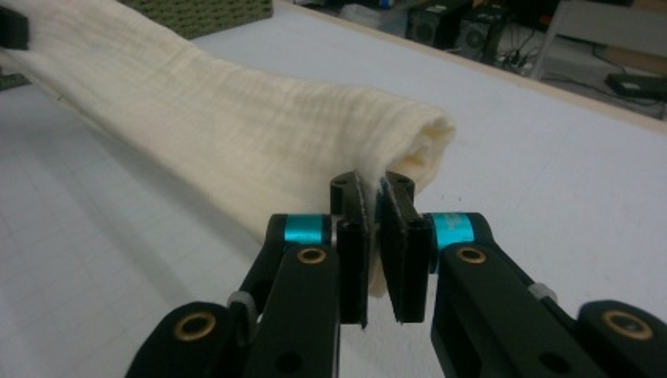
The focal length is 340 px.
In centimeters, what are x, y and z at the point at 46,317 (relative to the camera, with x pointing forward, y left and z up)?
(18.3, 15.5, -7.0)

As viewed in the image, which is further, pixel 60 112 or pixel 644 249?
pixel 60 112

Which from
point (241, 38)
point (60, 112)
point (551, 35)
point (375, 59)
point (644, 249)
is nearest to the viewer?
point (644, 249)

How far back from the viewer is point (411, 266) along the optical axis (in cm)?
7.8

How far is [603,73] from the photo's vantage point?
6.322 ft

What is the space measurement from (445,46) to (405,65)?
1432 mm

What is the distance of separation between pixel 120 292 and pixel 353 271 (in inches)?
6.97

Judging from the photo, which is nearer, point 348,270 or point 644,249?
point 348,270

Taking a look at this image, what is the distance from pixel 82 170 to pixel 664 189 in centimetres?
45.8

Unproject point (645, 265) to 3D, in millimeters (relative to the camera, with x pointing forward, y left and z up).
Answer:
(214, -197, -48)

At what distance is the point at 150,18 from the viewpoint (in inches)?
16.83

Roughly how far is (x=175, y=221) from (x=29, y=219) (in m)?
0.100

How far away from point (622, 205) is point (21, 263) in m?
0.409

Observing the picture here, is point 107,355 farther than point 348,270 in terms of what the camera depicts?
Yes

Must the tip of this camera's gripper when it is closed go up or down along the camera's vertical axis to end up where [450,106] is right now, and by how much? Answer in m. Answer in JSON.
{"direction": "up", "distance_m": 0.091}

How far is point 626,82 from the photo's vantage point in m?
1.745

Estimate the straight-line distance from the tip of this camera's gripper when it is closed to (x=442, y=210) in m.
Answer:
0.150

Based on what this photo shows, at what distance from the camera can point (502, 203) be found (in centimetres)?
25.0

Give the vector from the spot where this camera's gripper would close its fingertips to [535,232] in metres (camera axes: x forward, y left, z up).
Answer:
(0.119, -0.129, -0.023)

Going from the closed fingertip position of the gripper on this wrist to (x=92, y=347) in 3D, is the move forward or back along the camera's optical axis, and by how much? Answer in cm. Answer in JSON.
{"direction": "forward", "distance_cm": 6.0}

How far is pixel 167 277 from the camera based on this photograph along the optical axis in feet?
0.660

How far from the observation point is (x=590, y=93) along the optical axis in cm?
175.3

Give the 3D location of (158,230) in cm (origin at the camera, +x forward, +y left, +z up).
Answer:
(22.7, 11.7, -2.8)

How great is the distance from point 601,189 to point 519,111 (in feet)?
0.383

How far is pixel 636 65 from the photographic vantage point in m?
1.960

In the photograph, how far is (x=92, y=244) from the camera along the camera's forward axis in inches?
8.58

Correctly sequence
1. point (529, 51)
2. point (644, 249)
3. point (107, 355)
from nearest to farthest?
point (107, 355) → point (644, 249) → point (529, 51)
